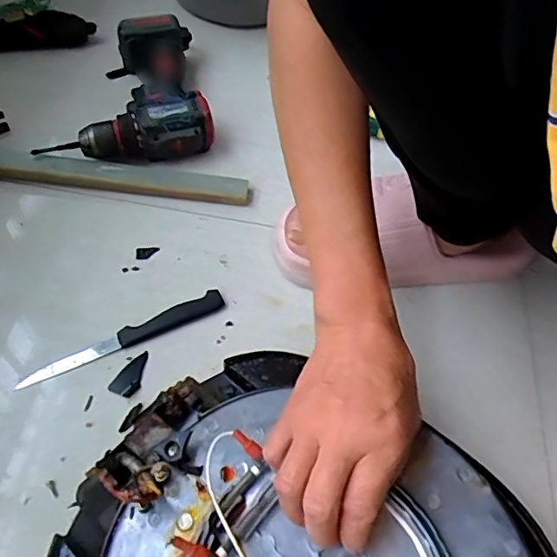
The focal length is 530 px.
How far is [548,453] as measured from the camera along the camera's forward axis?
0.47 metres

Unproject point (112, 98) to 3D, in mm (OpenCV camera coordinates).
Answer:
(-220, -239, 678)

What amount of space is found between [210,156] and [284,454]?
373mm

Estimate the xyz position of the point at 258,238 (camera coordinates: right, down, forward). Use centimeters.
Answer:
(-2.2, -4.3, 55.3)

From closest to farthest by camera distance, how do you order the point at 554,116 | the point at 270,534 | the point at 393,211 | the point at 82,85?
1. the point at 554,116
2. the point at 270,534
3. the point at 393,211
4. the point at 82,85

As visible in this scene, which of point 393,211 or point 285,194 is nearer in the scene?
point 393,211

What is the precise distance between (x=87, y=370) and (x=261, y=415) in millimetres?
171

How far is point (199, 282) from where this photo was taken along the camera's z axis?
51.6 centimetres

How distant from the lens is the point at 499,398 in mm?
503

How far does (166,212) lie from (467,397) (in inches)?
13.64

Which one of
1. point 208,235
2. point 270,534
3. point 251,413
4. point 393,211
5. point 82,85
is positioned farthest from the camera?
point 82,85

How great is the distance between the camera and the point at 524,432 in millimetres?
486

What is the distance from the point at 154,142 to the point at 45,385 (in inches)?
10.58

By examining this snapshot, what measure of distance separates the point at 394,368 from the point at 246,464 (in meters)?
0.12

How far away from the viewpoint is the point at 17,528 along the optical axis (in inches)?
15.47

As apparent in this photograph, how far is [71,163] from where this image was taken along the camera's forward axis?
55.5 cm

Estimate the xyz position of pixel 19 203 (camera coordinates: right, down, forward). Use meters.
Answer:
(-0.270, -0.078, 0.533)

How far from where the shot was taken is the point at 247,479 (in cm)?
35.4

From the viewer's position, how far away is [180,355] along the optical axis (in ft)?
1.56

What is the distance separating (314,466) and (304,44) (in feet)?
0.86

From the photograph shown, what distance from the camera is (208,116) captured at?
566mm

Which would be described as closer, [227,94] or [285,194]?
[285,194]

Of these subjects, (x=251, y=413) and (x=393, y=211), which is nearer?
(x=251, y=413)
